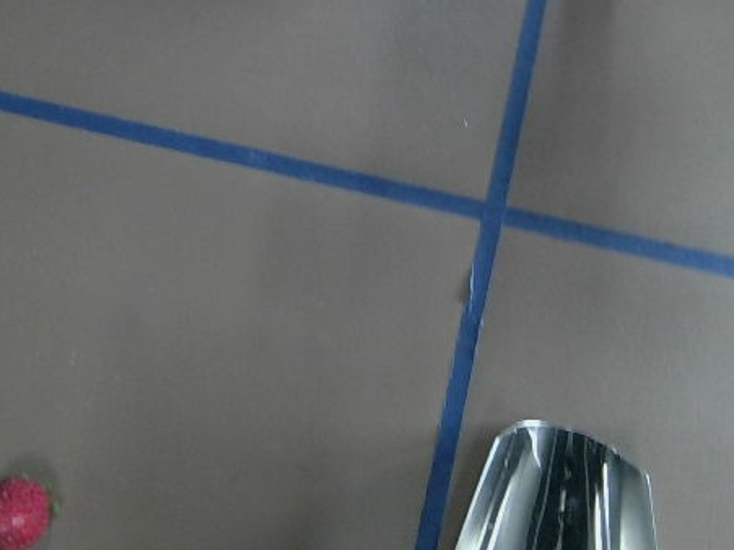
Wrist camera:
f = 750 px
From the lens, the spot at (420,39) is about 38 centimeters away.
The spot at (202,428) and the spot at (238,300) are 6 centimeters apart.
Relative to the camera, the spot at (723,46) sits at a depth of 39 centimeters.
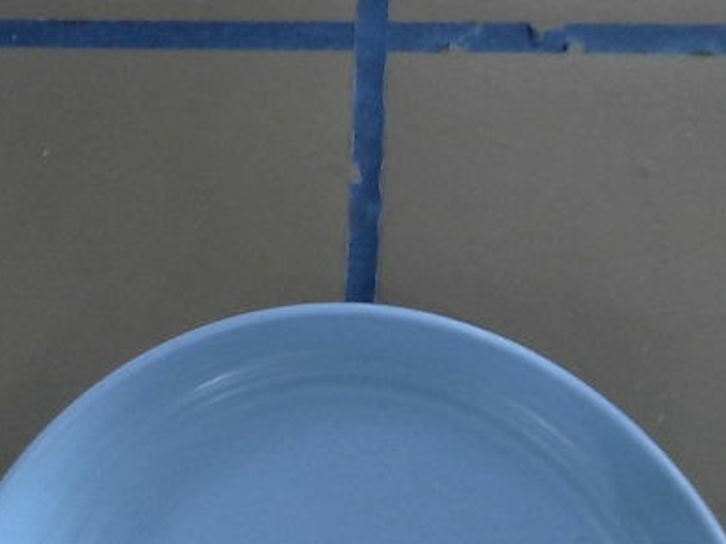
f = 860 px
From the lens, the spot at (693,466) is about 23 centimeters away.
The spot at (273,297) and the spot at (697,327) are 12 centimeters apart.
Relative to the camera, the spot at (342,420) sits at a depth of 24 centimeters.
